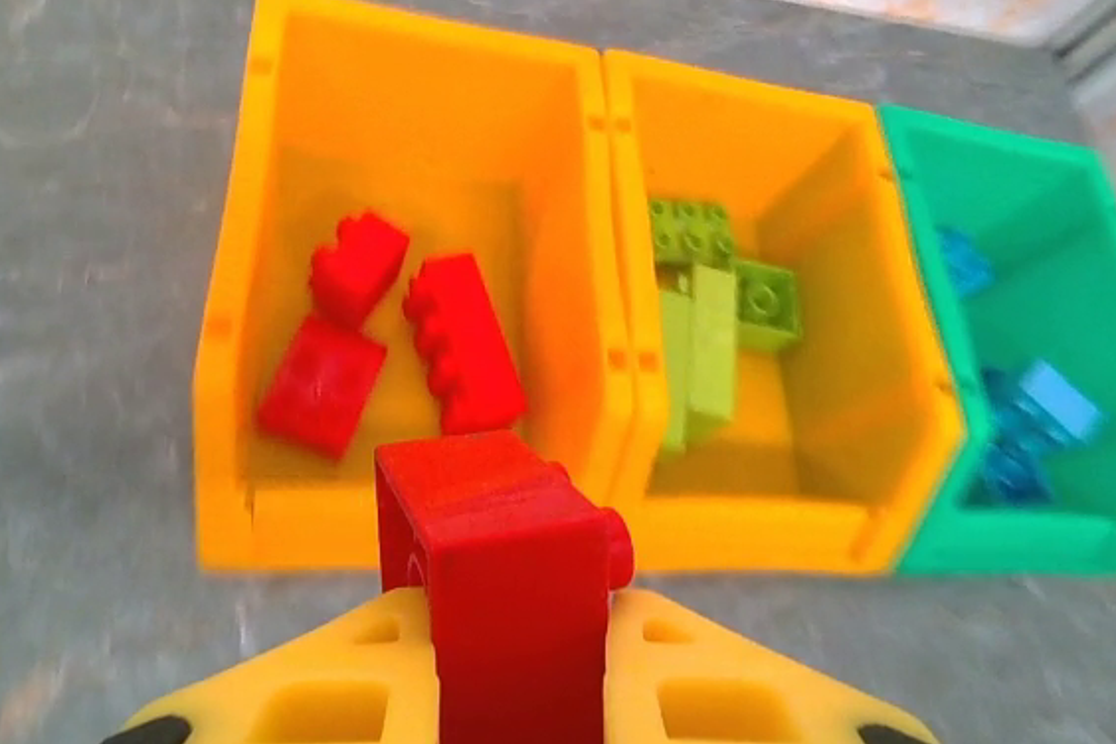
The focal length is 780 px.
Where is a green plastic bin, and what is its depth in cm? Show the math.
Location: (1016, 171)
Opposite edges: (1013, 132), (1029, 571)
Size in pixels = sqrt((1029 - 1013)^2 + (571 - 132)^2) = 439 px
Physical size: about 18.5 cm
Depth = focal length * physical size / size in pixels = 780 * 18.5 / 439 = 32.9 cm
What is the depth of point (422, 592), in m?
0.089
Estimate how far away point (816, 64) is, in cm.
44.1
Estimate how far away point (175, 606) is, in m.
0.246
